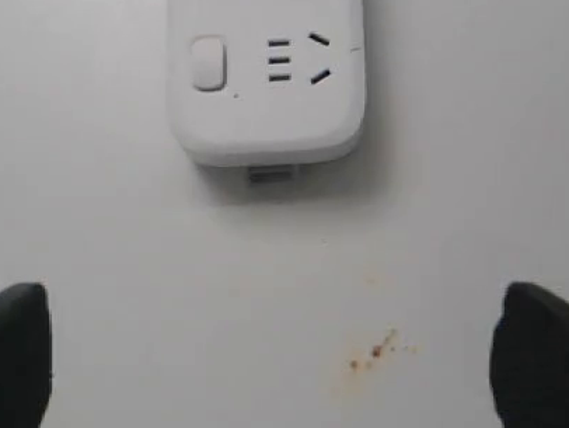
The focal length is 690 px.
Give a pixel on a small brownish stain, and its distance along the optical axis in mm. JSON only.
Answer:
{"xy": [374, 354], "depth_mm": 257}

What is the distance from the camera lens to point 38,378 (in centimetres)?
11.5

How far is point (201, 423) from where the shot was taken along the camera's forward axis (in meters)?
0.258

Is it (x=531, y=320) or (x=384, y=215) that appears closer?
(x=531, y=320)

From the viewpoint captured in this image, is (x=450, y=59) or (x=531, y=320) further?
(x=450, y=59)

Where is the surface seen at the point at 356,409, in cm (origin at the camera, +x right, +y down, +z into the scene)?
(2.6, 7.0, 25.5)

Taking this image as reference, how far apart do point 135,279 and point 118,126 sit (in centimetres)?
6.2

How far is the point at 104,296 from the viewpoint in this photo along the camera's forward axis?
26.8 cm

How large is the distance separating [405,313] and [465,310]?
0.071ft

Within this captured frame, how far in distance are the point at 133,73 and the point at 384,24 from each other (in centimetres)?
10.4

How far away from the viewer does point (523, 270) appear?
257 mm

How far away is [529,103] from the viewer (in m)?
0.264

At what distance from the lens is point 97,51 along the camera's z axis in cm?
28.4

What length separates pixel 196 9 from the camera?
246mm

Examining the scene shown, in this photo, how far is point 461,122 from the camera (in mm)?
265

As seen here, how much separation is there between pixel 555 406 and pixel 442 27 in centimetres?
19.9

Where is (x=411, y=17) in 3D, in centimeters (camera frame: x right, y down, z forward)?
(5.1, -7.8, 27.3)

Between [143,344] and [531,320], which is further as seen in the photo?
[143,344]
